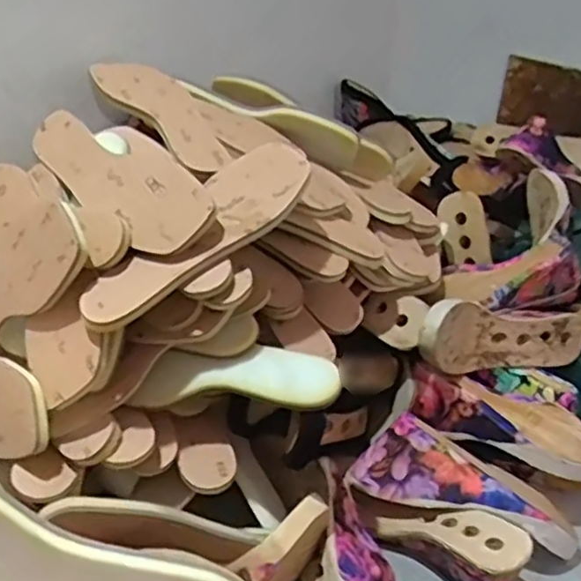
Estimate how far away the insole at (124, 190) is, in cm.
60.2
